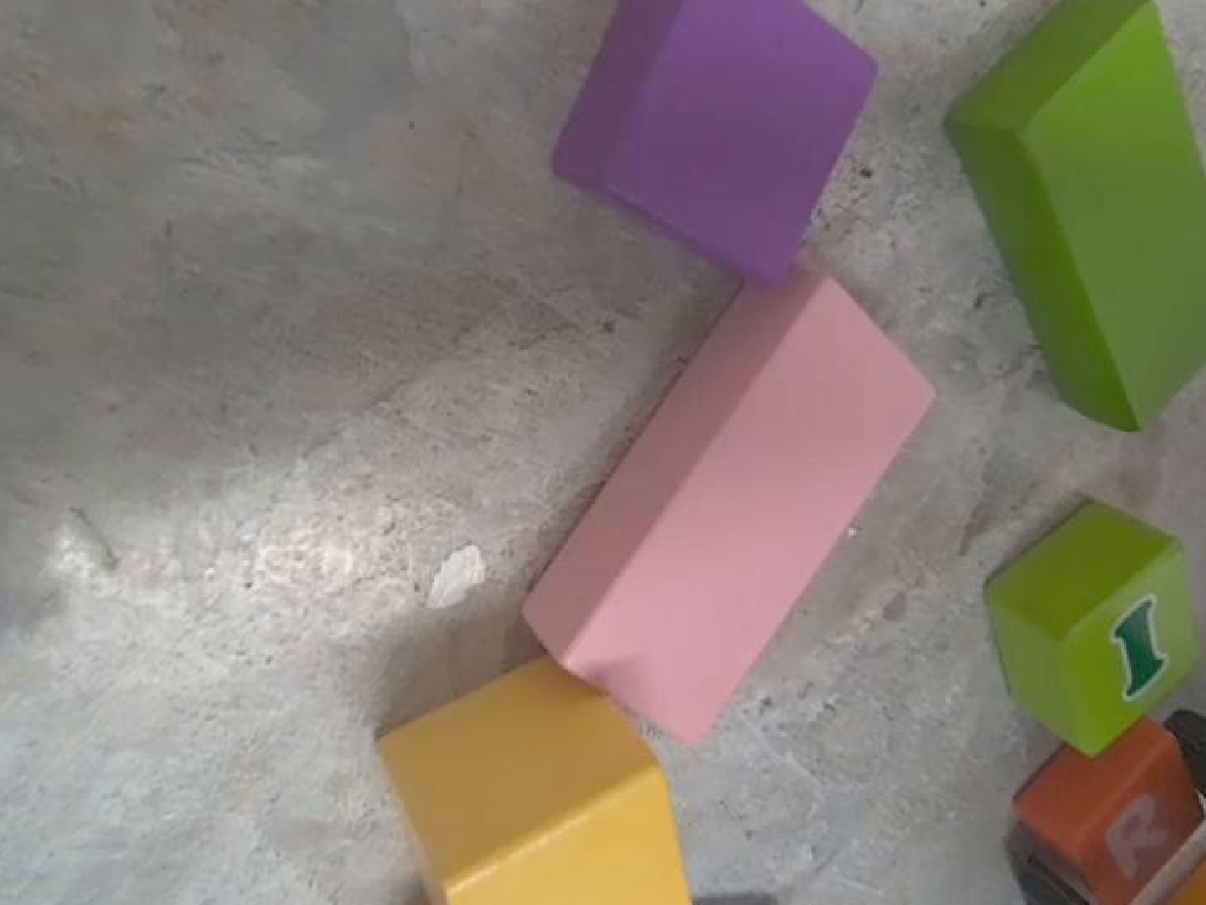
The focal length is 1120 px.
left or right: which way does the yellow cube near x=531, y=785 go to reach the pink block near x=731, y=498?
right
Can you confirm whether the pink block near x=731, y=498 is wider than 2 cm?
Yep.
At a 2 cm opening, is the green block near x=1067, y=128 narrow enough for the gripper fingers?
Nope.
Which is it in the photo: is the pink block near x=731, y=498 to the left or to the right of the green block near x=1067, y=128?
left
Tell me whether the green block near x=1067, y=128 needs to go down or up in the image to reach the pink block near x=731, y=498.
down
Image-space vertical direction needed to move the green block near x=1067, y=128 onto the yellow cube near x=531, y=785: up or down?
down
